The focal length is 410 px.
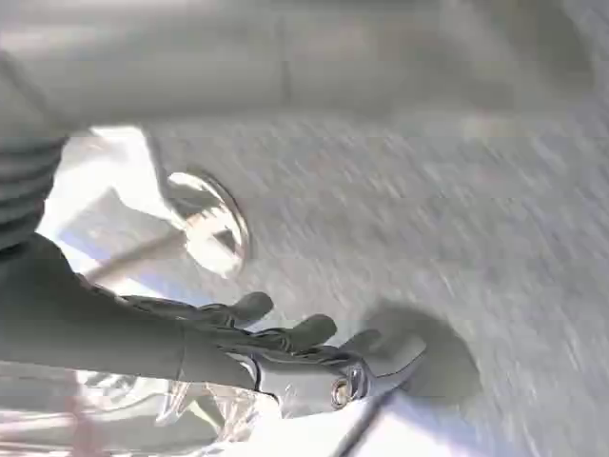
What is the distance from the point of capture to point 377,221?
0.612 m

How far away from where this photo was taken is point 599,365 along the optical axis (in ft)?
1.674

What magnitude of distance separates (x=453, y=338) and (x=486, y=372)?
2.84 inches

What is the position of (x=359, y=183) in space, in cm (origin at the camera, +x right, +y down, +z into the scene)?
(8.0, -6.6, 59.9)

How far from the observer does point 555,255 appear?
482 mm

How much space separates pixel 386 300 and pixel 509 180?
0.283m

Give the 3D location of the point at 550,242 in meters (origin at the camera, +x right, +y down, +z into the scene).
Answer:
(0.293, 0.016, 0.479)

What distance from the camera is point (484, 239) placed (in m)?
0.527

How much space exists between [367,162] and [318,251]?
7.88 inches

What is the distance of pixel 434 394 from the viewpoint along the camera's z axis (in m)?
0.705

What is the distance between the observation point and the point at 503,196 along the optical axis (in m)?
0.487

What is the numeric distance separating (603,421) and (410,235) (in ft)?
1.189

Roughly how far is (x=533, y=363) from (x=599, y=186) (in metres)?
0.275

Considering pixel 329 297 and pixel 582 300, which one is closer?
pixel 582 300

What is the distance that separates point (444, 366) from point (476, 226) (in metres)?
0.266

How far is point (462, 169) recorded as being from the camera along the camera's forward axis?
50.3 cm

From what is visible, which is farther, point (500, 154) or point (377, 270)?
point (377, 270)

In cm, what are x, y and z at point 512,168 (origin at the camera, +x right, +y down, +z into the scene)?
(24.0, -7.0, 46.7)

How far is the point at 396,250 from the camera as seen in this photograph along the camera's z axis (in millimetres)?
617

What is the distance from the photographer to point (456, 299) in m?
0.593

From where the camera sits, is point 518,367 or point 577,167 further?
point 518,367
